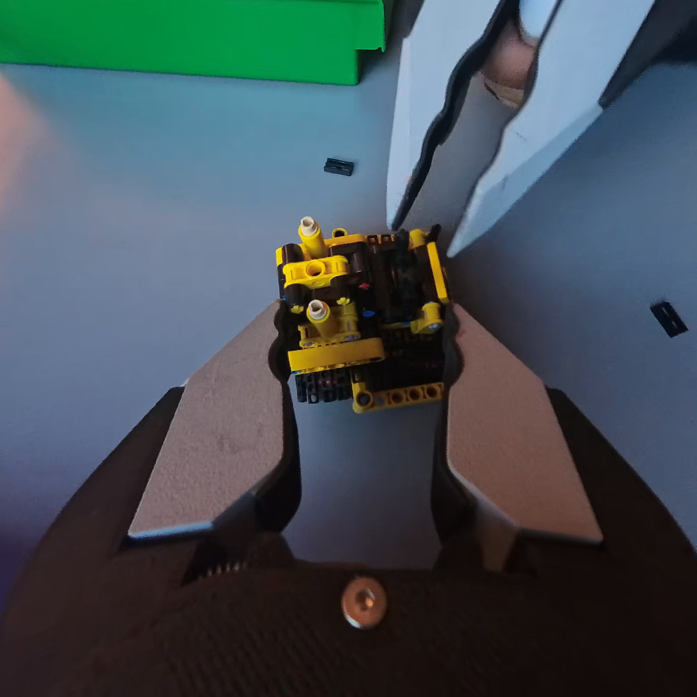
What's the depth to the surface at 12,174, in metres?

Around 0.242 m.

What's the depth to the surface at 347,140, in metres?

Around 0.226 m.

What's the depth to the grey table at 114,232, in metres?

Around 0.222 m.

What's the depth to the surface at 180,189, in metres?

Around 0.227 m.

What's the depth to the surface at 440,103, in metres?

Around 0.127 m.

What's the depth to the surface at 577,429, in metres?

Around 0.078 m.

